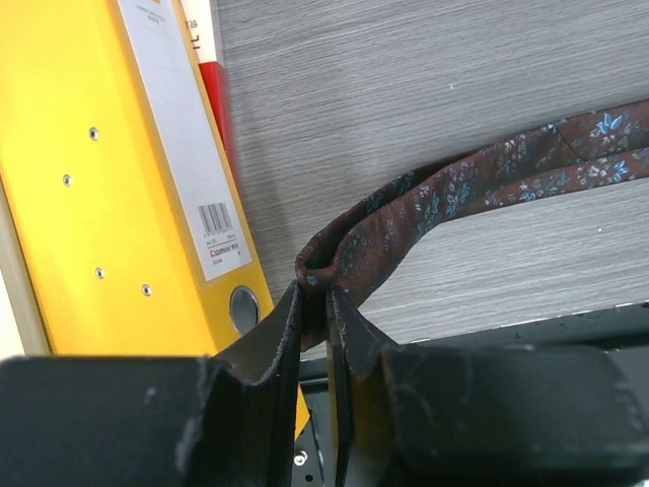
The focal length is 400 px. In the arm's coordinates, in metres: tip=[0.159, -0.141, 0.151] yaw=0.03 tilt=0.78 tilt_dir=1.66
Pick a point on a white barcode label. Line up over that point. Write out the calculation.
White barcode label: pixel (215, 217)
Where the gripper would land: (329, 251)
Gap right in the picture ≈ -0.061 m
Gap up in the picture ≈ 0.027 m
Picture right, in the arm's axes = (cos(yaw), sin(yaw)) = (cos(0.03), sin(0.03)) = (1.000, 0.030)
Picture up, in the arm's axes = (-sin(yaw), cos(yaw)) = (-0.030, 1.000)
Move = gap right * picture right + gap up * picture up = -0.061 * (1.000, 0.030) + 0.027 * (-0.030, 1.000) = (-0.062, 0.025) m
New position = tip + move = (0.159, -0.141) + (-0.062, 0.025) = (0.097, -0.116) m
Distance to move = sqrt((-0.062)^2 + 0.025^2) = 0.067 m
Lined up before the move (within 0.02 m)? 0.067 >= 0.02, so no
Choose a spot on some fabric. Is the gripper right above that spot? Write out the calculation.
Fabric: pixel (595, 149)
Where the gripper would land: (329, 251)
Gap right in the picture ≈ 0.176 m
Gap up in the picture ≈ 0.070 m
Picture right, in the arm's axes = (cos(yaw), sin(yaw)) = (cos(0.03), sin(0.03)) = (1.000, 0.030)
Picture up, in the arm's axes = (-sin(yaw), cos(yaw)) = (-0.030, 1.000)
Move = gap right * picture right + gap up * picture up = 0.176 * (1.000, 0.030) + 0.070 * (-0.030, 1.000) = (0.174, 0.075) m
New position = tip + move = (0.159, -0.141) + (0.174, 0.075) = (0.333, -0.066) m
Distance to move = sqrt(0.174^2 + 0.075^2) = 0.189 m
Lined up (within 0.02 m)? 0.189 >= 0.02, so no
